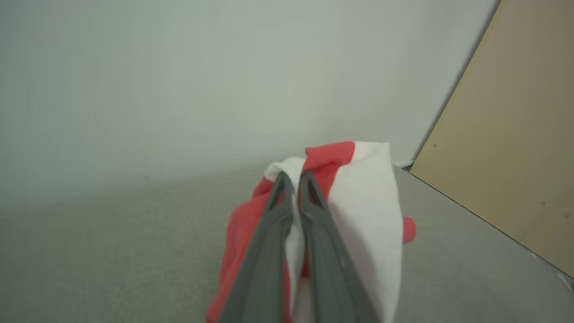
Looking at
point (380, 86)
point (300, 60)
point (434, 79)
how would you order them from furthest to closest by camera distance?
point (434, 79) → point (380, 86) → point (300, 60)

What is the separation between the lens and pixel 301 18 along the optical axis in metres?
0.462

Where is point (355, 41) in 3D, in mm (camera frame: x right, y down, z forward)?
(181, -297, 574)

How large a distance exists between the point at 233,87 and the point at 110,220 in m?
0.312

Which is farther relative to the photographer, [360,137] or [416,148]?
[416,148]

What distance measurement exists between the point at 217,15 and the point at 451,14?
0.734 meters

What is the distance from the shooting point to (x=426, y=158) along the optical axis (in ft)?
3.857

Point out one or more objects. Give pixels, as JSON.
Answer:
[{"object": "garment", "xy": [367, 202]}]

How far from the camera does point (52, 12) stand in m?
0.266

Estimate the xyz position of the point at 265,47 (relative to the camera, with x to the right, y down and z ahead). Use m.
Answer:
(-0.043, -0.220, 0.450)

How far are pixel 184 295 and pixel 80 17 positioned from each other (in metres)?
0.377

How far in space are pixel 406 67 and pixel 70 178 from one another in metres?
0.943

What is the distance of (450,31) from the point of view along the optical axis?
0.717 m

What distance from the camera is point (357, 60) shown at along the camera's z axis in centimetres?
60.9

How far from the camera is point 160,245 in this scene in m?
0.229

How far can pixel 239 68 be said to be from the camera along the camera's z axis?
44.1 cm

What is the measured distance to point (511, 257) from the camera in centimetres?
32.5

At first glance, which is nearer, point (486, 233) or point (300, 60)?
point (486, 233)
